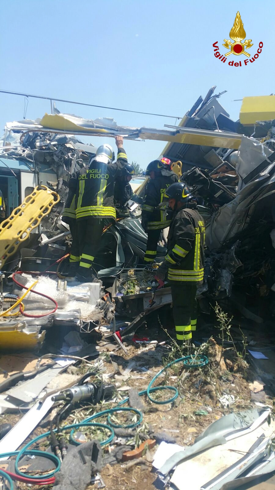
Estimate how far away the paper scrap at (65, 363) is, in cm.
347.5
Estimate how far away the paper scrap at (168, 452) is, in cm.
230.5
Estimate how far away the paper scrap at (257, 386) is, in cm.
319.7
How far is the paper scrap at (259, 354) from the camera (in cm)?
384.2
